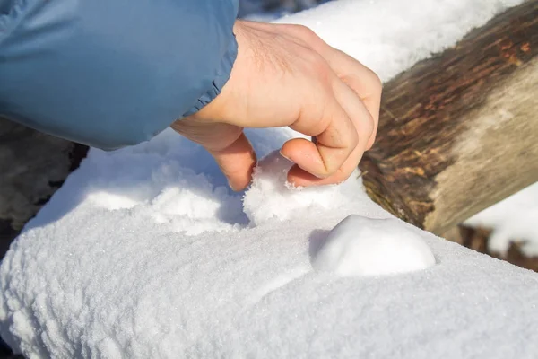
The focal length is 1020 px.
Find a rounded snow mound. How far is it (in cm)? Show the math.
Location: (372, 249)
Edges: (319, 249), (430, 249)
Apparent size = 430 − 319 = 111 px
True size ≈ 6.5 cm
Depth = focal length × true size ÷ apparent size = 1020 × 6.5 ÷ 111 = 59.7 cm
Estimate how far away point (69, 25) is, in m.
0.523
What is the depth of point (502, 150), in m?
0.856
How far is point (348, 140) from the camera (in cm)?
64.4
